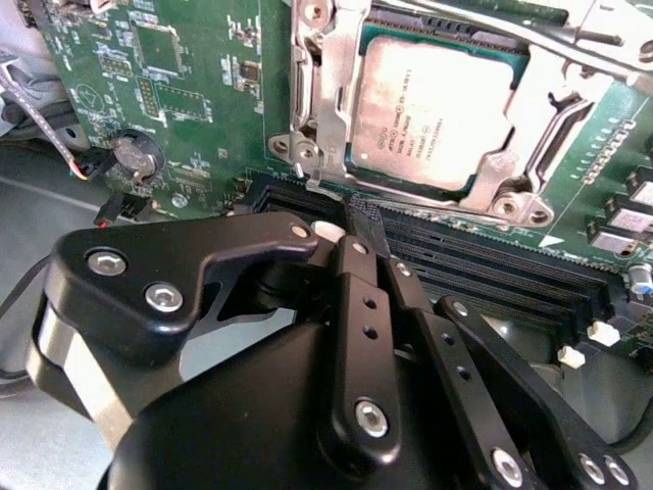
The motherboard @ (195,92) to the thin metal rod @ (531,31), how far? (Unit: mm) Roughly is fine. Write numbers in words.
Answer: One hundred eight millimetres
Which is at less depth: the thin metal rod @ (531,31) or the point at (138,341)?
Answer: The point at (138,341)
Estimate depth: the motherboard @ (195,92). (Unit: mm) Roughly is fine. Write numbers in words.
Answer: One hundred forty-five millimetres
Please determine how far apart the point at (100,394) and the cpu cover @ (541,113) are. (Unit: mm) Roughly is fine. Write numbers in words.
Answer: One hundred eighteen millimetres
depth of the point at (154,56)
(Unit: mm) Roughly is fine. Write numbers in words.
Answer: One hundred forty millimetres
Tell me the distance from the camera to the cpu cover @ (541,113). (Unit: mm) Roughly is fine. Write numbers in words.
Answer: One hundred six millimetres
